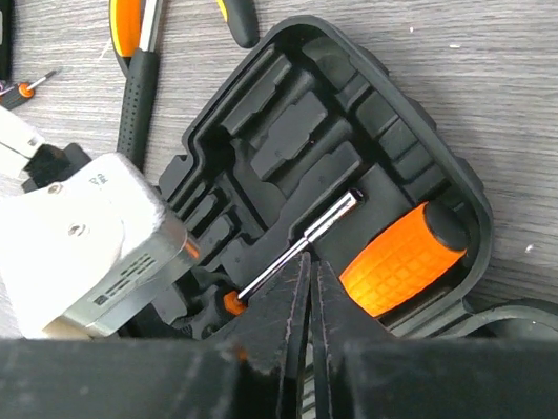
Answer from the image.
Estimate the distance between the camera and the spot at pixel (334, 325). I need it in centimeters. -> 8.7 cm
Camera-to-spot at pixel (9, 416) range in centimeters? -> 3.2 cm
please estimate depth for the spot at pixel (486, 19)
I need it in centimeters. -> 18.0 cm
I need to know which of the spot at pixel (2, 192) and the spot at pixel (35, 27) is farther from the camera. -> The spot at pixel (2, 192)
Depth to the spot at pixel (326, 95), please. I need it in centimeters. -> 21.2 cm
